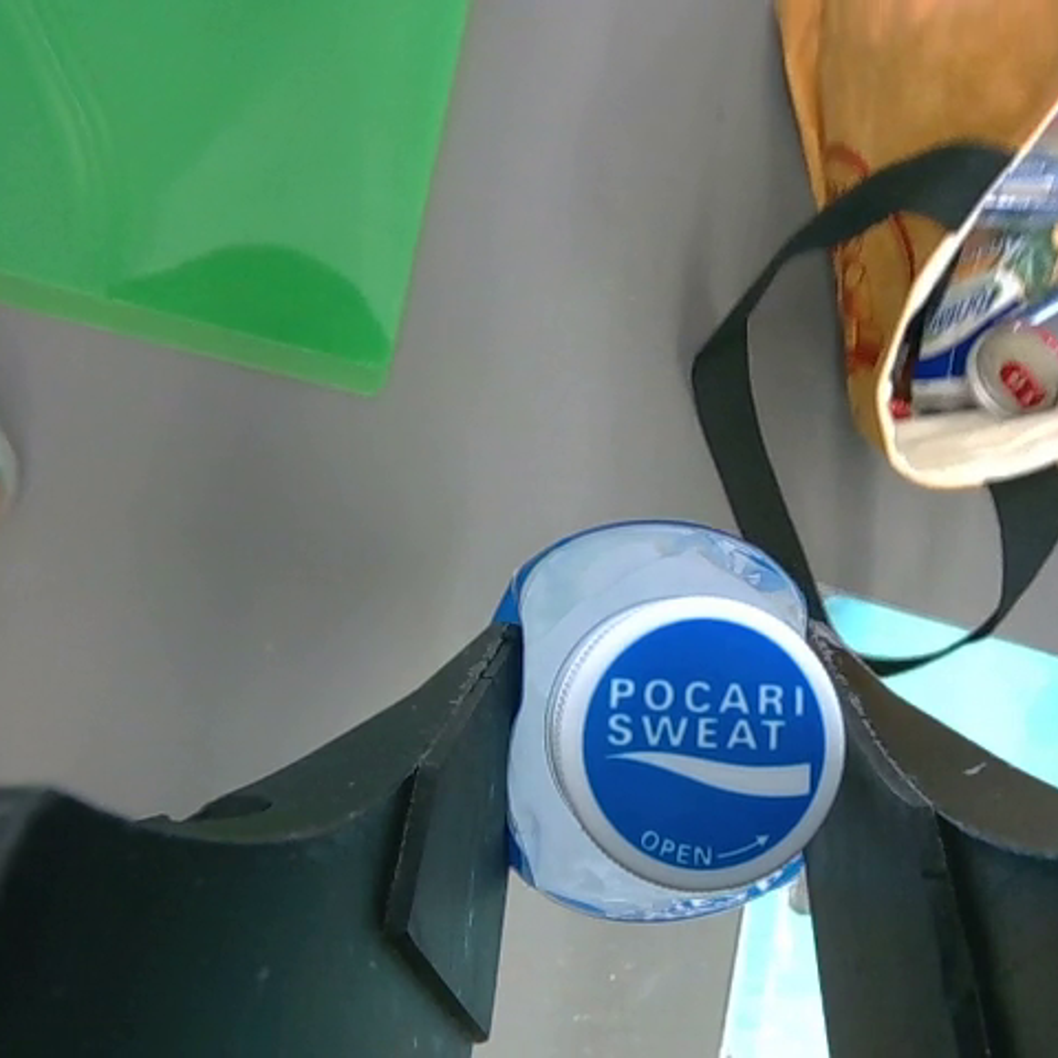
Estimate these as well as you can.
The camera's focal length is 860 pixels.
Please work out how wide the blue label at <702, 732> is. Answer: about 28mm
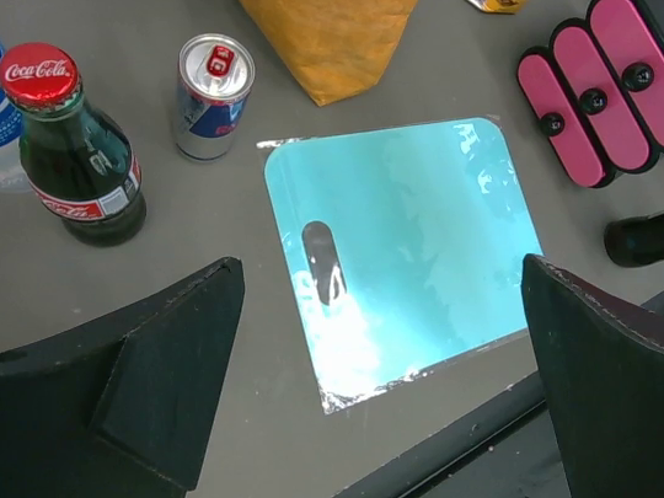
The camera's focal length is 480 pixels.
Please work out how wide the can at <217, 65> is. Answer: about 48mm
